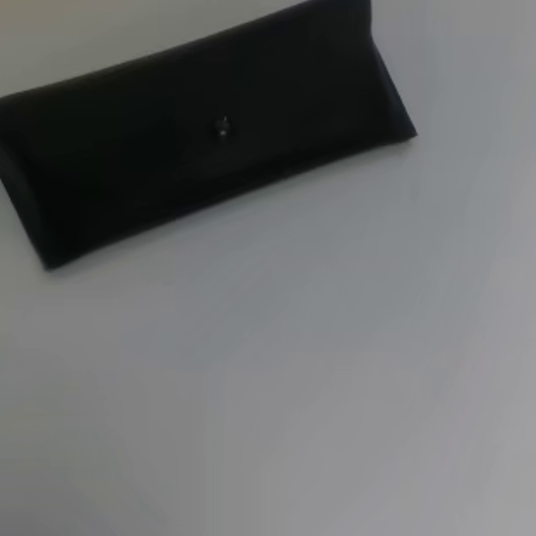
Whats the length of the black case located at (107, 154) It comes to about 15.9 centimetres.
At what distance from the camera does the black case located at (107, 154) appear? Its depth is about 42.1 centimetres.
